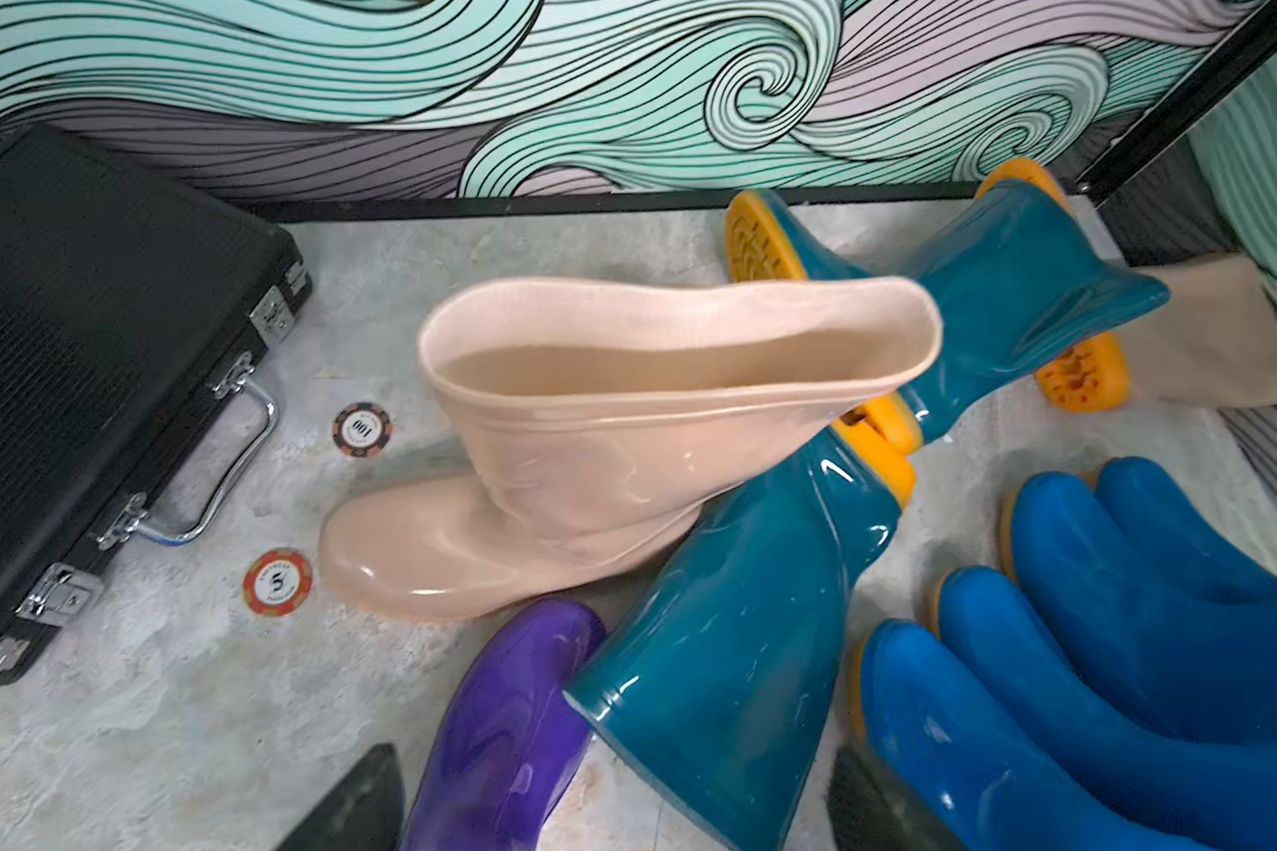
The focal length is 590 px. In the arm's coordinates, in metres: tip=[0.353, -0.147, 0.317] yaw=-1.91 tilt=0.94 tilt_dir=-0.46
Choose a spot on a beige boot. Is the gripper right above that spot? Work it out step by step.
Beige boot: at (543, 359)
Where the gripper would land: (544, 743)
Gap right in the picture: about -0.015 m
Gap up in the picture: about 0.108 m
Picture right, in the arm's axes = (cos(yaw), sin(yaw)) = (cos(-1.91), sin(-1.91)) = (-0.333, -0.943)
Picture up, in the arm's axes = (-sin(yaw), cos(yaw)) = (0.943, -0.333)
Move = gap right * picture right + gap up * picture up = -0.015 * (-0.333, -0.943) + 0.108 * (0.943, -0.333) = (0.107, -0.022) m
Goal = tip + move = (0.353, -0.147) + (0.107, -0.022) = (0.460, -0.169) m
Distance to move = sqrt(0.107^2 + (-0.022)^2) = 0.109 m
Lined up (within 0.02 m)? 0.109 >= 0.02, so no
